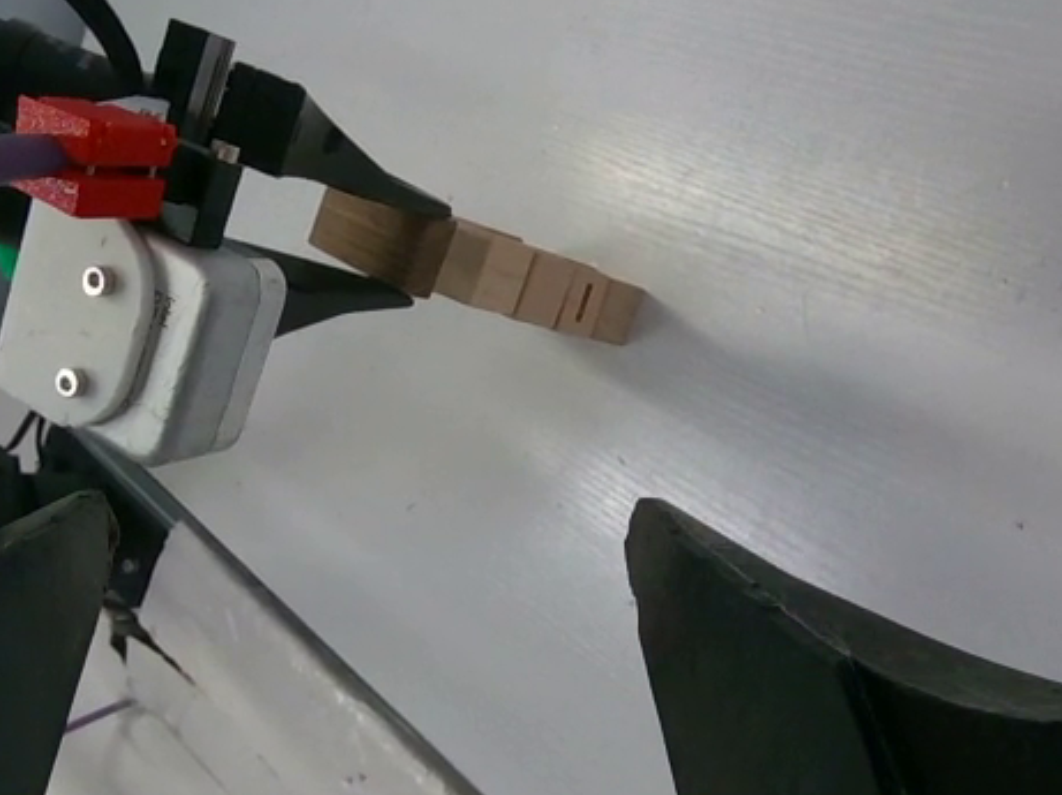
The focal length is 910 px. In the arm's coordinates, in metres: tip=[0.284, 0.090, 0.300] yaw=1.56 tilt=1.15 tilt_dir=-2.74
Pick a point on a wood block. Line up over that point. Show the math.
Wood block: pixel (392, 245)
Spot straight below the gripper: (877, 505)
Offset right in the picture ≈ -0.099 m
Offset up in the picture ≈ 0.088 m
Picture right, in the arm's axes = (cos(yaw), sin(yaw)) = (cos(1.56), sin(1.56)) = (0.011, 1.000)
Picture up, in the arm's axes = (-sin(yaw), cos(yaw)) = (-1.000, 0.011)
Move = offset right × picture right + offset up × picture up = -0.099 × (0.011, 1.000) + 0.088 × (-1.000, 0.011) = (-0.089, -0.098) m
New position = tip + move = (0.284, 0.090) + (-0.089, -0.098) = (0.195, -0.008) m
Distance to move = √((-0.089)² + (-0.098)²) = 0.132 m
Lined up already (within 0.02 m)? 0.132 ≥ 0.02, so no
